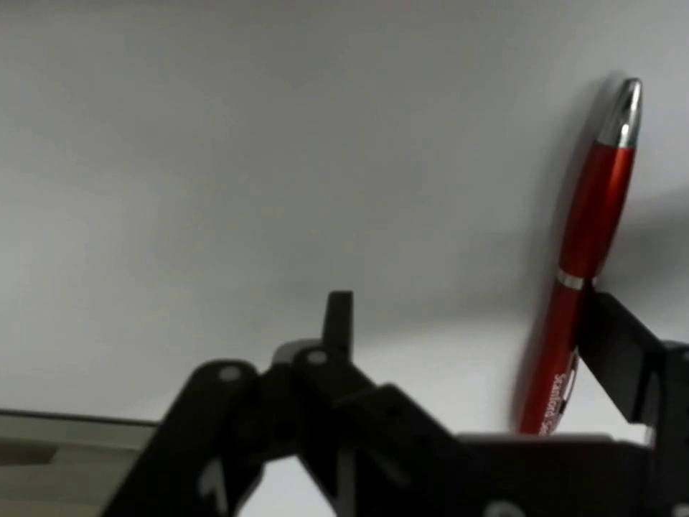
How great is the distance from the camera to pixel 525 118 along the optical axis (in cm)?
14.0

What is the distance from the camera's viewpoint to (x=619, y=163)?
0.445 ft

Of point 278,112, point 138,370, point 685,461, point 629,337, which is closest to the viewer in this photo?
point 685,461

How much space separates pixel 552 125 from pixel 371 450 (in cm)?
10.0

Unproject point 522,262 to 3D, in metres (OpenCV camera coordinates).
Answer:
(0.055, 0.001, 0.162)

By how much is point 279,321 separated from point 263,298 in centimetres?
1.1

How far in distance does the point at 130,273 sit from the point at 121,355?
0.136 feet

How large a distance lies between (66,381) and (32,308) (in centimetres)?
3.8

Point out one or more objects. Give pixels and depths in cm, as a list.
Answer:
- red pen (598, 193): 14.1 cm

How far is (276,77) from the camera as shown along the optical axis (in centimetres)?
14.5

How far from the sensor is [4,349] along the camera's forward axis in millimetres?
220

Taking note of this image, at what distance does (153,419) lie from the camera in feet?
0.751

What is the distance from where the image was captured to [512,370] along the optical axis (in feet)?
0.607

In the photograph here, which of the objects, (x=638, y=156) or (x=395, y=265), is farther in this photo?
(x=395, y=265)

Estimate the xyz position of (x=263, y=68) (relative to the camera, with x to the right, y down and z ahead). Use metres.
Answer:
(-0.022, -0.052, 0.145)

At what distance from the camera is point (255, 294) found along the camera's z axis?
0.186m

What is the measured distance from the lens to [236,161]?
16.0 centimetres

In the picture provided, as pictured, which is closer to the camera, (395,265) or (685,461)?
(685,461)
